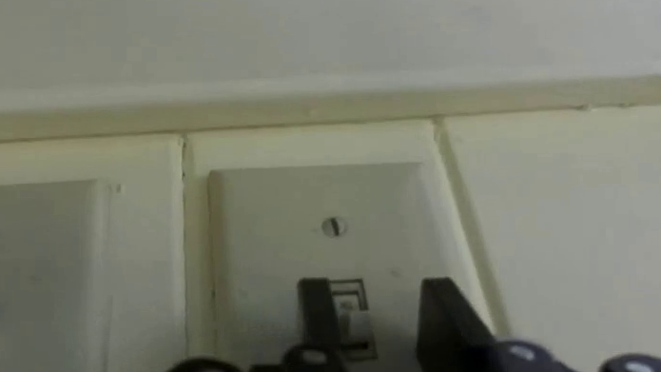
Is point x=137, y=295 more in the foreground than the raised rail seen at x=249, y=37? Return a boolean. true
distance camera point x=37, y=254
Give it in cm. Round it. 18
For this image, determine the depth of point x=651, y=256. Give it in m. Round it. 0.21
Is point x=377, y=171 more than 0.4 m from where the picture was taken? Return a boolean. false
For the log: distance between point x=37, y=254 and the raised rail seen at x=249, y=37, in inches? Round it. 4
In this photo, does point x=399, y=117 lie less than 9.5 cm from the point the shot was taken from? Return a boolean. false
